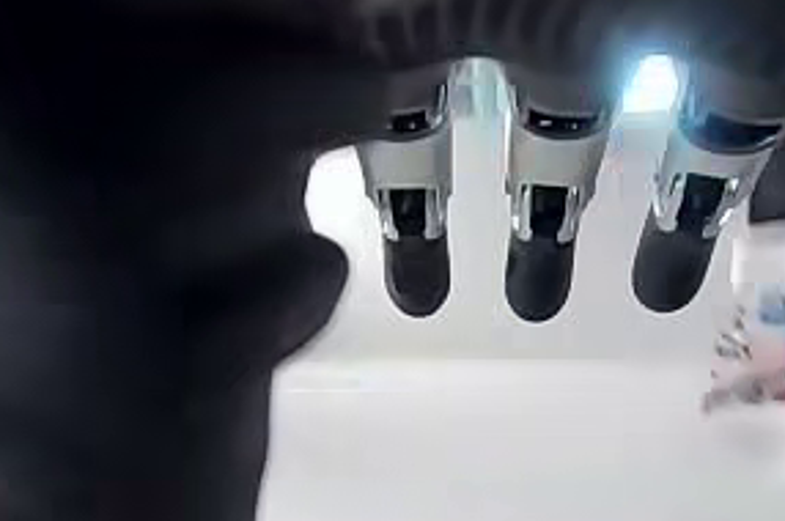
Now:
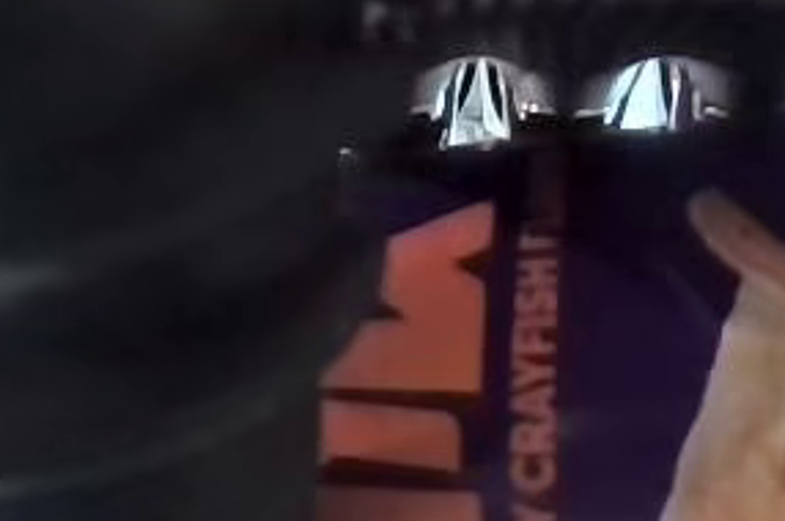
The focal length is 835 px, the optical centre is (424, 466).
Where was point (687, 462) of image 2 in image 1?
out of view
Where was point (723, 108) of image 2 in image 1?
on the gripper
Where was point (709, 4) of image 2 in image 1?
on the gripper
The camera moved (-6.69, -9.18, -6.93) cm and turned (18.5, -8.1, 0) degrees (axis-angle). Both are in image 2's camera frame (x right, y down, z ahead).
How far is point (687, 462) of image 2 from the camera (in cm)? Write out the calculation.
In image 1: out of view, so can't triangulate
Depth by eye: about 7.5 cm
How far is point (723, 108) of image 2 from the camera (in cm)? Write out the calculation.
In image 1: it moves with the camera, so can't triangulate
Depth by eye: about 9.1 cm
